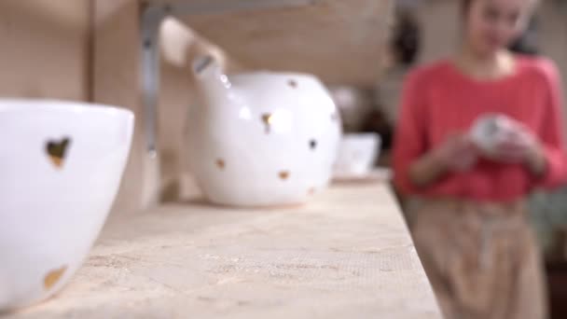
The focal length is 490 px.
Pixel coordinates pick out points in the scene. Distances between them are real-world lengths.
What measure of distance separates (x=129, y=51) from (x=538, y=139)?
1.23 metres

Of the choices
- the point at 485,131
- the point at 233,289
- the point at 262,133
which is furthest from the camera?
the point at 485,131

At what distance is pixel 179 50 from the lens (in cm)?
85

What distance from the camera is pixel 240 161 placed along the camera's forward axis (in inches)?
23.3

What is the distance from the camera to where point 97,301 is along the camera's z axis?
0.27m

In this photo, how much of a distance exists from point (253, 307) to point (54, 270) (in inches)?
4.3

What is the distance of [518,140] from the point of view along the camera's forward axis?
116 centimetres

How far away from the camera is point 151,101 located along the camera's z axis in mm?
702

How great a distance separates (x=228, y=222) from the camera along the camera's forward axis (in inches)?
20.8

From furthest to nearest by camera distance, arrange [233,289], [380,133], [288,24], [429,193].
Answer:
[380,133]
[429,193]
[288,24]
[233,289]

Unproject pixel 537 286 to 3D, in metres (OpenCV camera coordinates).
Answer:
(0.68, 0.34, 1.30)

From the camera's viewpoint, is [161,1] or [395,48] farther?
[395,48]

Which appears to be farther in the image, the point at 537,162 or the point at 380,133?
the point at 380,133

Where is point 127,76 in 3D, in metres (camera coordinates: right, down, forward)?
(-0.21, -0.11, 0.65)

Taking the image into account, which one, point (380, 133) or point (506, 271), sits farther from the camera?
point (380, 133)

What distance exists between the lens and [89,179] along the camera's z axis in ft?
0.84

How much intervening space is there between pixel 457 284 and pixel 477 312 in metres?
0.08

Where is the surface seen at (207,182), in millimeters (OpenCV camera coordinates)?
(-99, 30, 632)

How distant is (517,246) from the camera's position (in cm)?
130

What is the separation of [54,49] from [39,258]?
354 millimetres

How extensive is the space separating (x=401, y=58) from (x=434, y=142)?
1713 mm

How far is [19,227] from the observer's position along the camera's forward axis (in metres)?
0.23

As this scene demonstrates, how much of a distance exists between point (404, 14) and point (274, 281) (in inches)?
118
